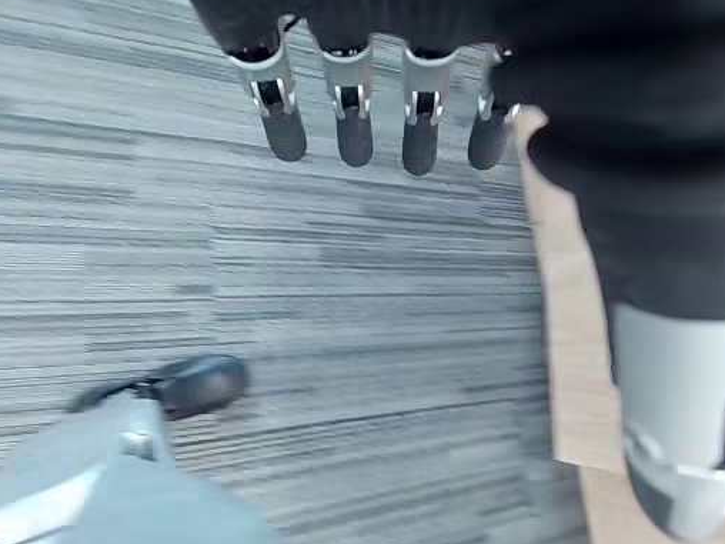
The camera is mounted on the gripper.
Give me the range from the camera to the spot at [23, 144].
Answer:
Looks like 59.3 centimetres.
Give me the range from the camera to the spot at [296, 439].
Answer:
Looks like 64.1 centimetres.
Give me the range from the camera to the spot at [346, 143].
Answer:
Looks like 18.8 centimetres.
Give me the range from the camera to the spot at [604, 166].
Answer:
Looks like 6.2 centimetres.
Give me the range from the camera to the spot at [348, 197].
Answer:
Looks like 75.8 centimetres.
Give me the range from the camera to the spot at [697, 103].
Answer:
Looks like 5.0 centimetres.
